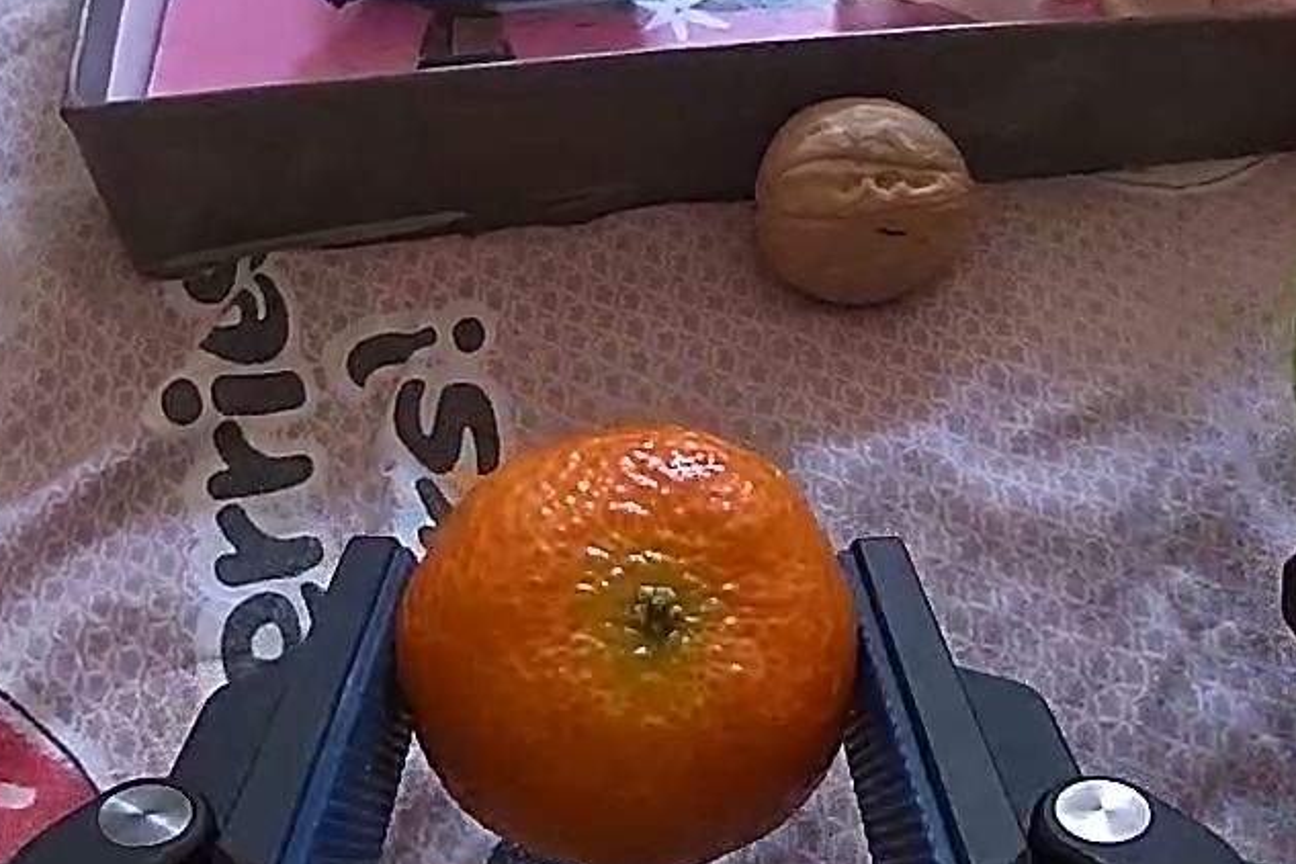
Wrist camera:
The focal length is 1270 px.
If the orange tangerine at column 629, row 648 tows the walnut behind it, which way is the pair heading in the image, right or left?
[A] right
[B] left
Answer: B
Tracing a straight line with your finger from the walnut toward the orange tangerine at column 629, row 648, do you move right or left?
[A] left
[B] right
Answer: A
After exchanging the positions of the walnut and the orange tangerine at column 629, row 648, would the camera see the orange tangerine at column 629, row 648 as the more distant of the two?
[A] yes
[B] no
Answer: A
